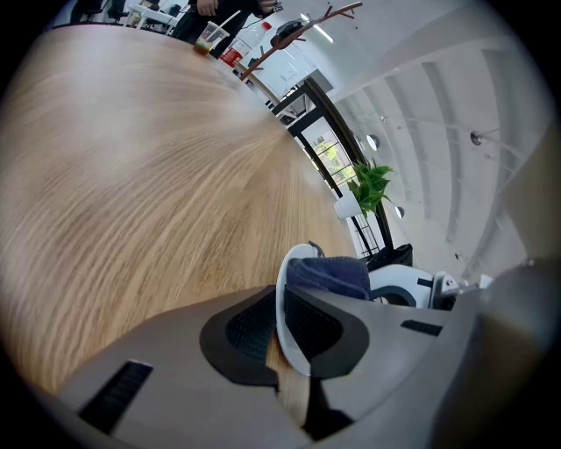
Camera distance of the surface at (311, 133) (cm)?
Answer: 494.5 centimeters
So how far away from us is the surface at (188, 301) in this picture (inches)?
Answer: 2.3 inches
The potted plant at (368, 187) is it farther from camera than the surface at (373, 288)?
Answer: yes
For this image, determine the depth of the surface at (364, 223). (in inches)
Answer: 216.2 inches
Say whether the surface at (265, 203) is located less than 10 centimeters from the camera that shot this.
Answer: no
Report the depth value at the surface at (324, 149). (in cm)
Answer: 517.3 centimeters
